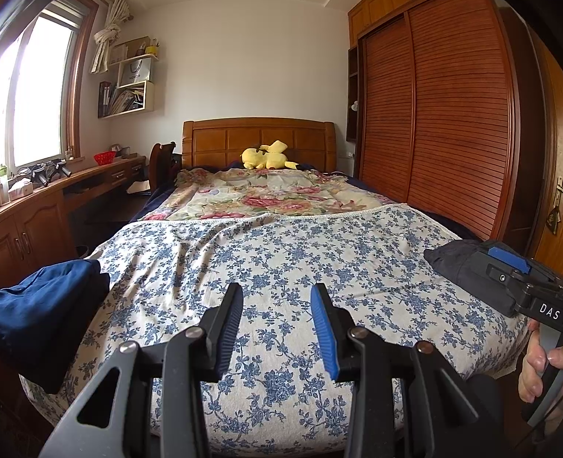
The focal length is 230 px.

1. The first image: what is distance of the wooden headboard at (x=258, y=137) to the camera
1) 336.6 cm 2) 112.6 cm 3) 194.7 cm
3
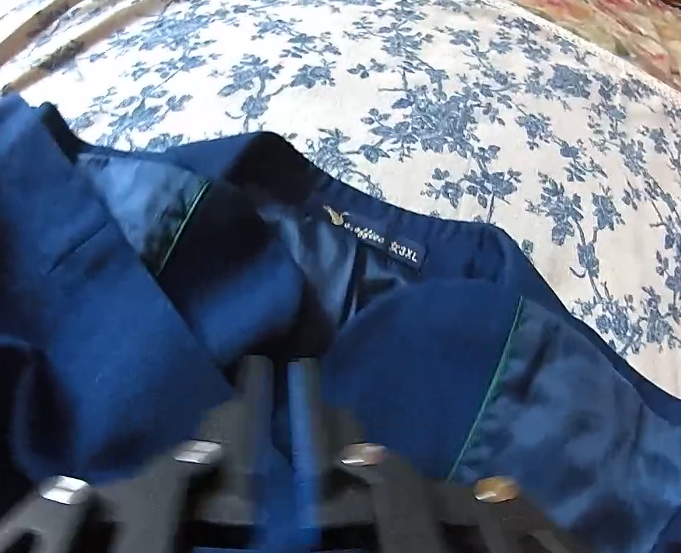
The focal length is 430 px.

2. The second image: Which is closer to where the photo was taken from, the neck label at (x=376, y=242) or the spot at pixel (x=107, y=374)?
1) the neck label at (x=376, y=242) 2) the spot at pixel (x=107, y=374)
2
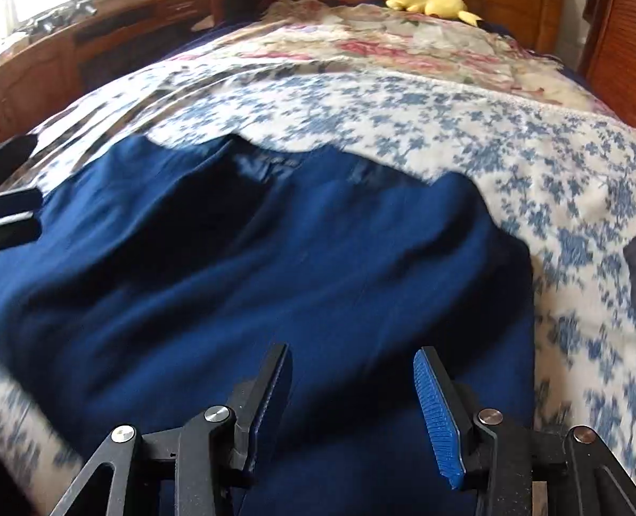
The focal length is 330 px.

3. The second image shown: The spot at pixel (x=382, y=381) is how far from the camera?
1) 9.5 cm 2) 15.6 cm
2
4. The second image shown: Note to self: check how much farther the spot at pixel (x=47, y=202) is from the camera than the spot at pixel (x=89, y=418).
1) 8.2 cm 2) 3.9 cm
2
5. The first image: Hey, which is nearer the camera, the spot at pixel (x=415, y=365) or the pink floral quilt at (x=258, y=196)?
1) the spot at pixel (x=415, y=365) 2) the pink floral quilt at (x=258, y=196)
1
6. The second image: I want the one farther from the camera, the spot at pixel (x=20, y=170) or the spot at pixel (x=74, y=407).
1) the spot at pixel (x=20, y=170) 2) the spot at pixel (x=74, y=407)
1
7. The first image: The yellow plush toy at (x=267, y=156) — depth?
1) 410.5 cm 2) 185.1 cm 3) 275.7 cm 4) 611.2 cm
2
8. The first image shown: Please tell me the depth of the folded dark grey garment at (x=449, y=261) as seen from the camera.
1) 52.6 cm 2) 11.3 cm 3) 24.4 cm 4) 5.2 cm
1
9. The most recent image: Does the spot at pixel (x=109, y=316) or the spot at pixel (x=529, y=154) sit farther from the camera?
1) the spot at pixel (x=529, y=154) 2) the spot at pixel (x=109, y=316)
1
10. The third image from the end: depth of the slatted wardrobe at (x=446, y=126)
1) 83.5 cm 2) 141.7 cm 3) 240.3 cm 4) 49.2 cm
1
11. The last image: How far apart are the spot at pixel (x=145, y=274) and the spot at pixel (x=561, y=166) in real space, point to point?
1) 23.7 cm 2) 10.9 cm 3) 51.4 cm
3
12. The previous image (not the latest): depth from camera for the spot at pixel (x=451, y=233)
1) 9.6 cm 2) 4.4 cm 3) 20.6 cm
3
